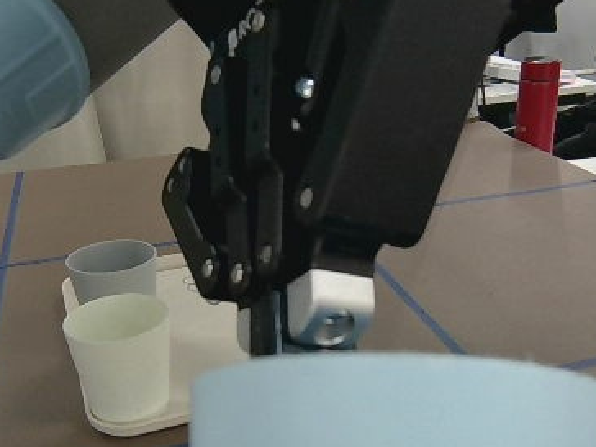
Please tell me the depth of point (76, 63) as seen from the camera.
1. 11.8in
2. 6.6in
1
which one closer to camera, point (326, 382) or point (187, 323)?
1. point (326, 382)
2. point (187, 323)
1
How far is point (410, 58) from where the picture was taken?
1. 10.5in
2. 3.6in
3. 6.2in
4. 17.9in
3
Which is further into the scene, point (421, 138) or point (511, 171)?
1. point (421, 138)
2. point (511, 171)
2
How far from the camera would you say point (267, 82) is?
1. 7.3in
2. 21.9in
3. 15.2in
4. 10.6in
1
